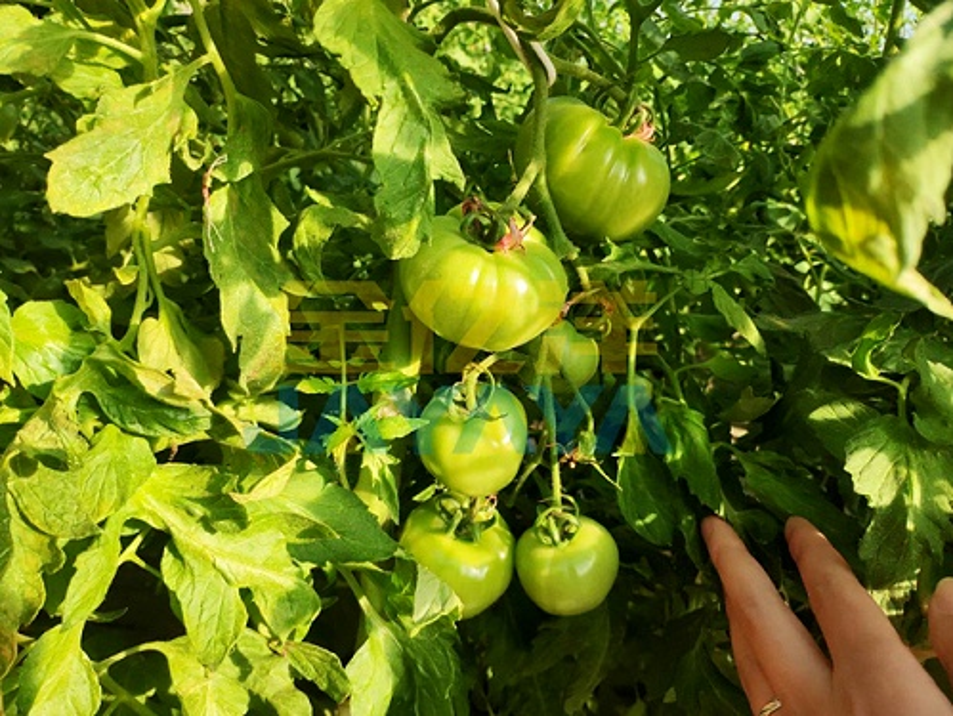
how far between the green leaf at (251, 279) and the unripe tomato cluster at (562, 358)
Measure in cm. No need to be exact. Return JSON.

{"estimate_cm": 16}

is the unripe tomato cluster at (562, 358) closer than 160 cm to the camera
Return JSON.

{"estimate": true}

quick check: pixel (505, 136) or the yellowing leaf at (121, 147) closer to cam? Return JSON.

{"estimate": "yellowing leaf at (121, 147)"}

how about the green tomato at (484, 287), is it farther than 120 cm from the camera
Return JSON.

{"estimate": false}

distance the green tomato at (484, 287) and the yellowing leaf at (121, 147)
Measure in cm. No need to be exact. Return JSON.

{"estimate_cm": 16}

